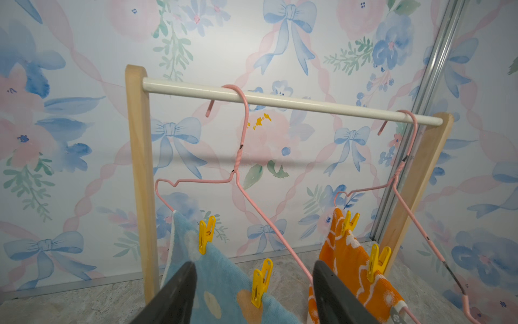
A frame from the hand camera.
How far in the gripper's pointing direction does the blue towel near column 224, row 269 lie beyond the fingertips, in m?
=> 0.103 m
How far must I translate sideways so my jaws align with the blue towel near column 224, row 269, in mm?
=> Left 43 mm
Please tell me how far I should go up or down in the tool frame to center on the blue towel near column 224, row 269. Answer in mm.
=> Down 149 mm
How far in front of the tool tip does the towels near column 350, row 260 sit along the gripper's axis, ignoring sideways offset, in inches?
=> 6.4 in
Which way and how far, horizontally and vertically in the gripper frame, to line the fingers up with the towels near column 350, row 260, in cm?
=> Right 17.8 cm, down 21.3 cm
